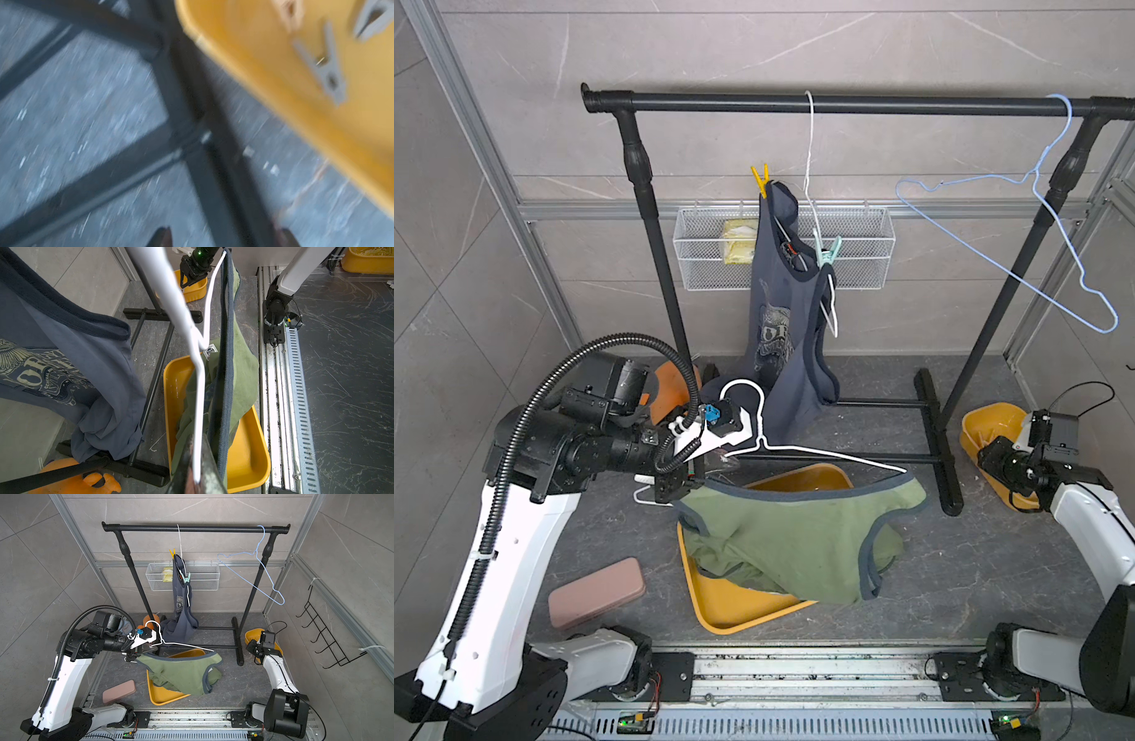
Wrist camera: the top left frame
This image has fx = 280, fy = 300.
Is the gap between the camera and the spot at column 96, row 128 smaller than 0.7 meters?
Yes.
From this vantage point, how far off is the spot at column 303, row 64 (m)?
0.201 meters from the camera.
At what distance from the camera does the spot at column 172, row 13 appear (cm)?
I'd estimate 24.0 centimeters.
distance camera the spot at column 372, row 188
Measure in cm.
It's roughly 13.0 centimeters from the lens.
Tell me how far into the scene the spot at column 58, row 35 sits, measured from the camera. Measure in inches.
Estimated at 12.9 inches.
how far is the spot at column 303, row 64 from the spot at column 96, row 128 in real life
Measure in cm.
It's about 21.6 centimeters.
